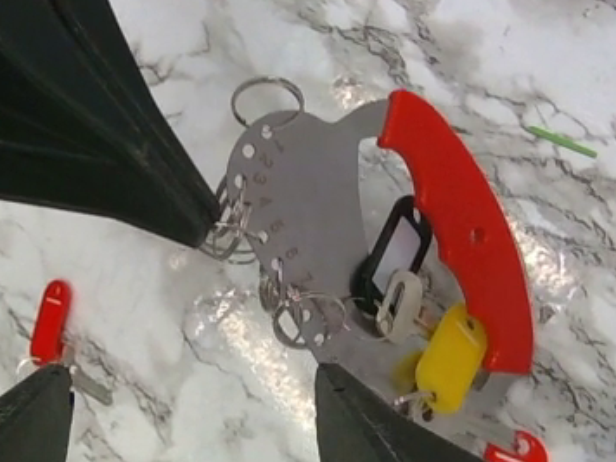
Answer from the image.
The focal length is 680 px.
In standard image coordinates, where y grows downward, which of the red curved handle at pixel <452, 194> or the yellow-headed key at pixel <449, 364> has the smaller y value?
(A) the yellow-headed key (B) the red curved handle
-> B
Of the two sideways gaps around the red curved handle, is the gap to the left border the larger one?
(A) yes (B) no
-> A
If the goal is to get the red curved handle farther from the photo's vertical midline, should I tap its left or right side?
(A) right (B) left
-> B
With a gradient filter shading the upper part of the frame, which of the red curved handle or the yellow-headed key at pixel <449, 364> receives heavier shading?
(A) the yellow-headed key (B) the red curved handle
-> B
